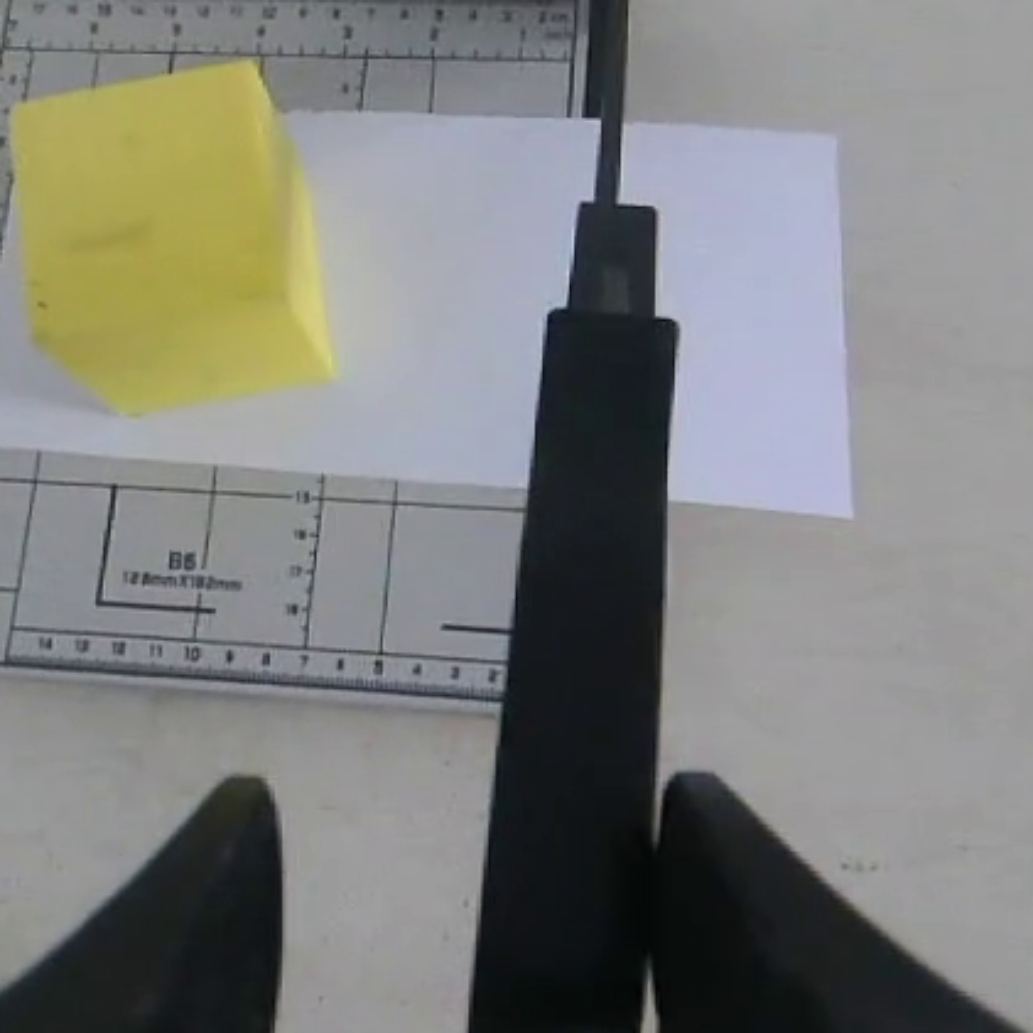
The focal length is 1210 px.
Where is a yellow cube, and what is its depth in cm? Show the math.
Location: (170, 234)
Opposite edges: (142, 79), (194, 406)
Size in the image = √((194 - 142)² + (406 - 79)²) = 331 px
Actual size ≈ 8.3 cm
Distance = focal length · actual size / size in the image = 1210 · 8.3 / 331 = 30.3 cm
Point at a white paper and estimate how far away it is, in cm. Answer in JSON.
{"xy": [722, 320], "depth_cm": 33.9}
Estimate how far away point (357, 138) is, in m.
0.35
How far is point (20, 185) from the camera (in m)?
0.29
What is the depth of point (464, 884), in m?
0.34
